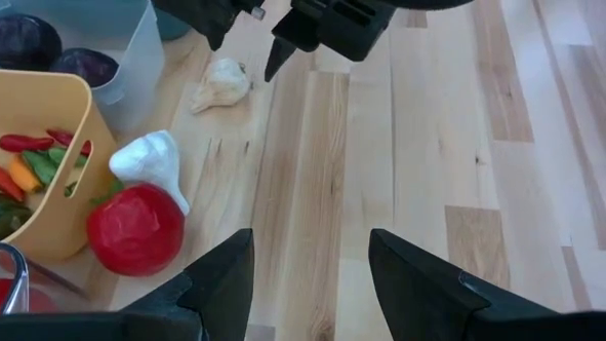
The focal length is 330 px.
### Would a small leftward shift of the gripper, as seen by the wrist camera, take it away from or toward the white garlic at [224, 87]?
Toward

### Discarding the one that sits lower in the picture, which of the white garlic or the red tomato at [135, 225] is kept?
The white garlic

### Sliding a ruler held flat across the picture from its top edge downward, which of the red tomato at [135, 225] or the white garlic does the ruler reach first?
The white garlic

